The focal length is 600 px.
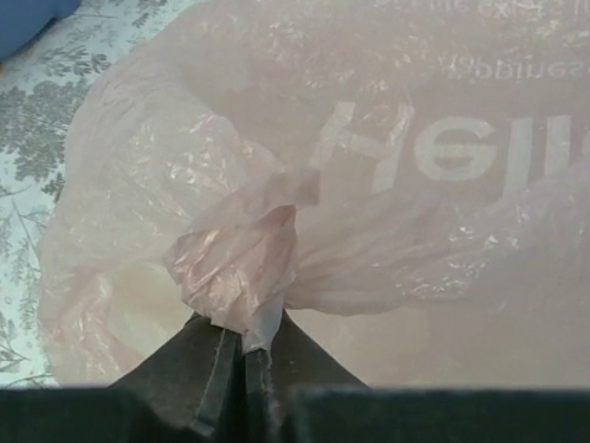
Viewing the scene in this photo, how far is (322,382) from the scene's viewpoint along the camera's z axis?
8.0 cm

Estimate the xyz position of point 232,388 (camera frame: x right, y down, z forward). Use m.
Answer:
(-0.009, 0.023, 0.082)

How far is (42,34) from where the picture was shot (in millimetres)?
577

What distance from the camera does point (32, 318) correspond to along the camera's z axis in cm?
42.1

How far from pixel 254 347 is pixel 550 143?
0.279 meters

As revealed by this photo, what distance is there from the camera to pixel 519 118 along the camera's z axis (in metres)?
0.336

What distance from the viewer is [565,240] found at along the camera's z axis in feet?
0.886

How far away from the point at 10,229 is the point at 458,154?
352mm

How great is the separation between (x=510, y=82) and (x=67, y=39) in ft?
1.355

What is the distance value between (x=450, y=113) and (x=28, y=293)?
12.62 inches

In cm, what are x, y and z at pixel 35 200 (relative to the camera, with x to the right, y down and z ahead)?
(-21.3, -1.7, 47.5)

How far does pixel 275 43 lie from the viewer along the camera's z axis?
0.366 meters

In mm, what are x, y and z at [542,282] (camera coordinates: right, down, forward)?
(107, 27, 272)

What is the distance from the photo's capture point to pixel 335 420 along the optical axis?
1.28 inches

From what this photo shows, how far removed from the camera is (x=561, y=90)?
334 mm

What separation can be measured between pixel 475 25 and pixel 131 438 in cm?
35.8

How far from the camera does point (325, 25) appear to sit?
14.35 inches
